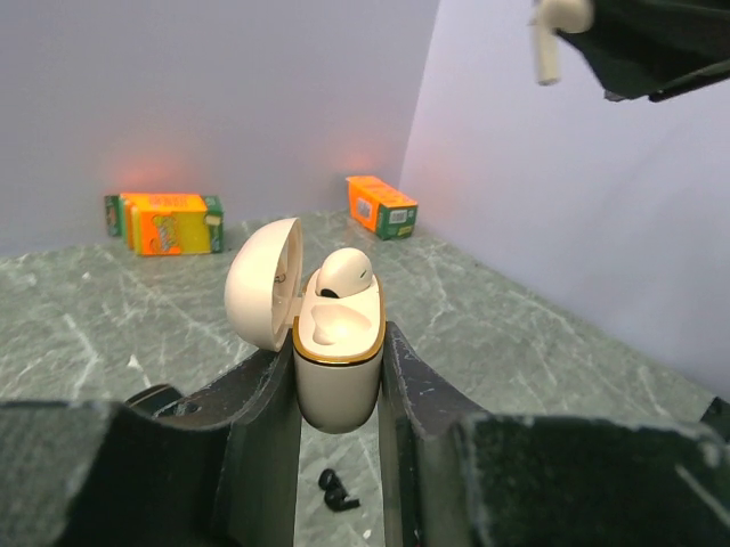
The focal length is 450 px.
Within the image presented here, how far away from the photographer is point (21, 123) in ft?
1.78

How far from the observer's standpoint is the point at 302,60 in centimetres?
73.5

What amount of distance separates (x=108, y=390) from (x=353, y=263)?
16.10 inches

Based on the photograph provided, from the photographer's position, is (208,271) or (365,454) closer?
(365,454)

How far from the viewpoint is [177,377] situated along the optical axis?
0.46m

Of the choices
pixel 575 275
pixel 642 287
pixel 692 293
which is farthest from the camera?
pixel 575 275

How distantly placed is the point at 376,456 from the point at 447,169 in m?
0.64

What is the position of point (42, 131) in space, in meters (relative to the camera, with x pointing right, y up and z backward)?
(-0.408, 0.184, -0.562)

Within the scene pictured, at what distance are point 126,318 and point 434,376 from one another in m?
0.52

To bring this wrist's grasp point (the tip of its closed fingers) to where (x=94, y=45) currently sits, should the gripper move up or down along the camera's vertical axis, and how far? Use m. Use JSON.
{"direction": "up", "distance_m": 0.306}

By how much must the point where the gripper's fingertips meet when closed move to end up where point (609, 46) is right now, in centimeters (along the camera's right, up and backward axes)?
(9.8, 10.4, -1.6)

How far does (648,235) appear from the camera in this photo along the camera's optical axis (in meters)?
0.65

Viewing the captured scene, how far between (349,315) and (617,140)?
692mm

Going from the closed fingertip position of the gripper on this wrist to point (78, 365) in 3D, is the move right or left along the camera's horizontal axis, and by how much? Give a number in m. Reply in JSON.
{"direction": "left", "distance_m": 0.287}

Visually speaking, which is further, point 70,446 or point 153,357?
point 153,357

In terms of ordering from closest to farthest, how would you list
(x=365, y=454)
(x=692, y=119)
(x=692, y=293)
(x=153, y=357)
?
(x=365, y=454), (x=153, y=357), (x=692, y=119), (x=692, y=293)

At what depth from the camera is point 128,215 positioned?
63.4cm

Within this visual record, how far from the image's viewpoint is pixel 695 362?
644 millimetres

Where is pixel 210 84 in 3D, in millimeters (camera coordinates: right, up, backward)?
(-229, 287, -664)

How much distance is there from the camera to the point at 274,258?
104 millimetres

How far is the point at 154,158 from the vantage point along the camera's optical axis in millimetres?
668

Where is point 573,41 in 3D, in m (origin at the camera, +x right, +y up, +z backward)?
(0.078, 0.087, -0.163)

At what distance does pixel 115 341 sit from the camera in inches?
19.38

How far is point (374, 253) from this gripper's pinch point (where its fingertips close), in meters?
0.65

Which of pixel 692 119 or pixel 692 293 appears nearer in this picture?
pixel 692 119

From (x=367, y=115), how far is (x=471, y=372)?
557 millimetres

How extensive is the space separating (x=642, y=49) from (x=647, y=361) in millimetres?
594
